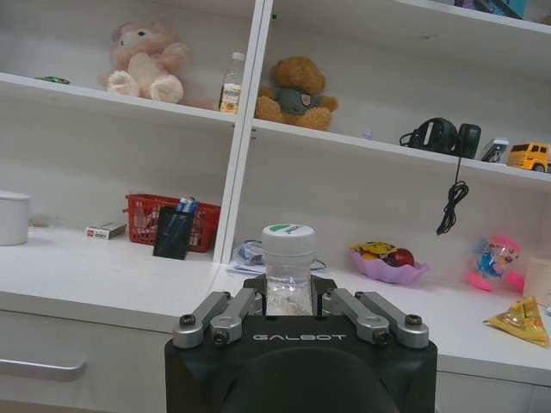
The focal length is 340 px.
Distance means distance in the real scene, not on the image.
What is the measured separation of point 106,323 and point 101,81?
0.711 meters

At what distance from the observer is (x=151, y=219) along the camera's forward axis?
2.770 feet

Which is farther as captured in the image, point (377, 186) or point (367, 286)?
point (377, 186)

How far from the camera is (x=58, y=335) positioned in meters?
0.450

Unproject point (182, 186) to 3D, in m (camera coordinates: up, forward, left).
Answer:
(0.069, 1.013, 0.262)

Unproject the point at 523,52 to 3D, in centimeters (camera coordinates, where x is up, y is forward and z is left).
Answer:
(42.4, 90.3, -68.6)

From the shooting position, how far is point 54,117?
0.981 metres

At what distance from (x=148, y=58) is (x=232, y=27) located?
0.274 metres

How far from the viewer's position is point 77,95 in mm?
754

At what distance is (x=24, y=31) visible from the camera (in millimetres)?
962

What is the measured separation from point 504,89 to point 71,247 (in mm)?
1281

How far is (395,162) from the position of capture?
3.157ft

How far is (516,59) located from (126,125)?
1.134m

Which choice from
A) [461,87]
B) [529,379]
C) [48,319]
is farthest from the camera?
[461,87]

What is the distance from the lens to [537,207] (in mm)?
1072

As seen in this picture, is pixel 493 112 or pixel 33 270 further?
pixel 493 112

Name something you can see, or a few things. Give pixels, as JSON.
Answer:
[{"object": "small clear bottle", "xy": [288, 259]}]

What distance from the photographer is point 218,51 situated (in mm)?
991
